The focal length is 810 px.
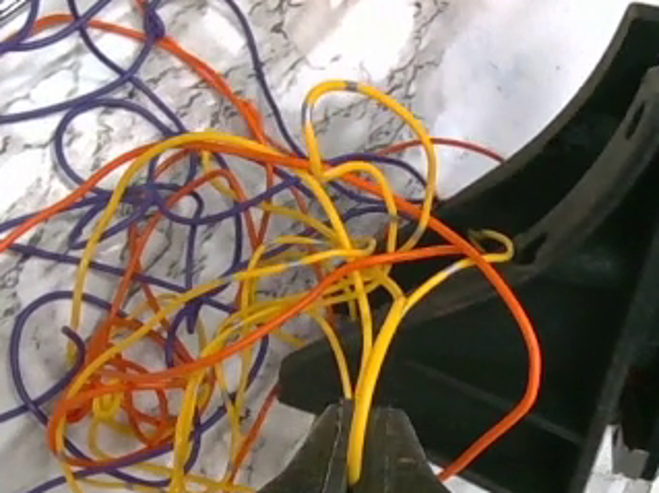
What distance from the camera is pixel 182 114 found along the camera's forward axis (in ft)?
0.812

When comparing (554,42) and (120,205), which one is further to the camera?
(554,42)

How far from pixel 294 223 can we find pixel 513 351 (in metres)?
0.099

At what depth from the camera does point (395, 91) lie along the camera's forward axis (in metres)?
0.290

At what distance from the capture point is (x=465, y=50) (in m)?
0.311

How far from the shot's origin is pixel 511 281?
0.554 ft

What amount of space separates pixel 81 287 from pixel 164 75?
69 millimetres

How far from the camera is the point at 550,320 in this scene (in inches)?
6.62

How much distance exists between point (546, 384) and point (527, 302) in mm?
20

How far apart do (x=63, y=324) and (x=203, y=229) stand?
49 mm

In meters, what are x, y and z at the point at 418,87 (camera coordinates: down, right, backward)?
(-0.057, 0.032, -0.295)

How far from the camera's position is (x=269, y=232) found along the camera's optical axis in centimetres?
25.2

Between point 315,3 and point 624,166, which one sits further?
point 315,3

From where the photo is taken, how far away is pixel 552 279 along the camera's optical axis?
16.4cm

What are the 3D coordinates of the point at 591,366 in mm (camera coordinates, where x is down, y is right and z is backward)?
(25, 56, -167)

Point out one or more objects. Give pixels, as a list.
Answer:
- yellow wire (381, 341)

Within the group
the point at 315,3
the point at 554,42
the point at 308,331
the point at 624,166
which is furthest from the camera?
the point at 554,42

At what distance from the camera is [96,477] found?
0.700 feet
